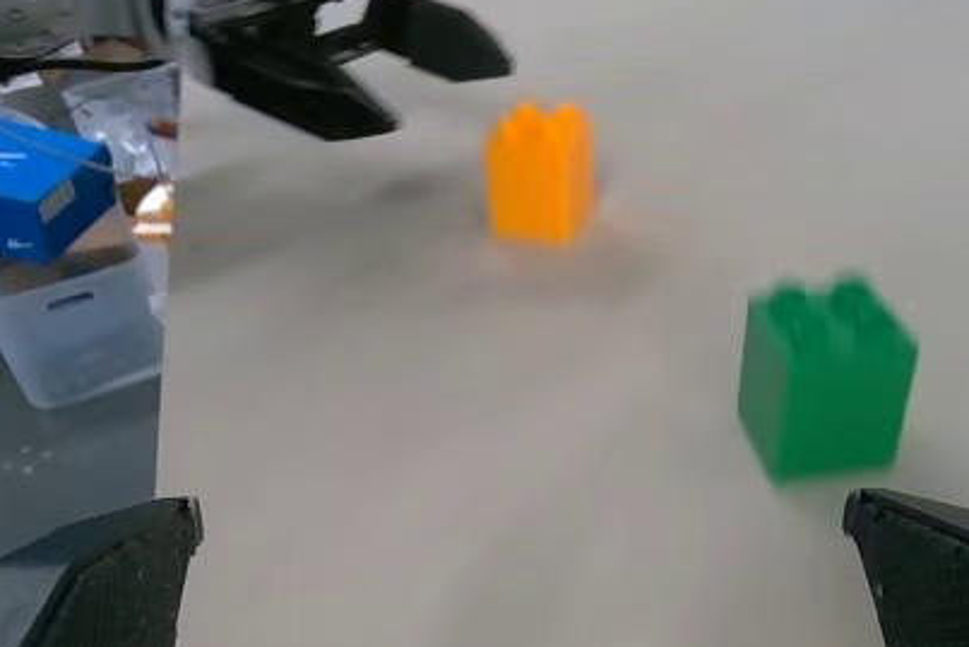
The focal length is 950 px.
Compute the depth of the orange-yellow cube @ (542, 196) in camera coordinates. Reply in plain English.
Looking through the camera, the orange-yellow cube @ (542, 196) is about 34.3 cm away.

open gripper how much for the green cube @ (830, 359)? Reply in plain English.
A grasp on the green cube @ (830, 359) requires a jaw opening of about 4.4 cm.

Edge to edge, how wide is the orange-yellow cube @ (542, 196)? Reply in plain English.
A grasp on the orange-yellow cube @ (542, 196) requires a jaw opening of about 3.8 cm.

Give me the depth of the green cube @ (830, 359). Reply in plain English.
The distance from the camera to the green cube @ (830, 359) comes out to 22.1 cm.

